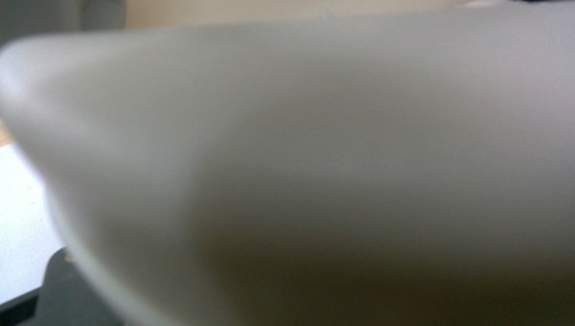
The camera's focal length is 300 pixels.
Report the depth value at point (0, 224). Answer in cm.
15.5 cm
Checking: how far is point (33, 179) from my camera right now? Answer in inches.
7.1 in
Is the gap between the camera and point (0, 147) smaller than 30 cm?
yes
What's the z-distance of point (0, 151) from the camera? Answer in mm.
201 mm
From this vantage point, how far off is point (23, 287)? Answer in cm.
12.9 cm
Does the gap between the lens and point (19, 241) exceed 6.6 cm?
yes
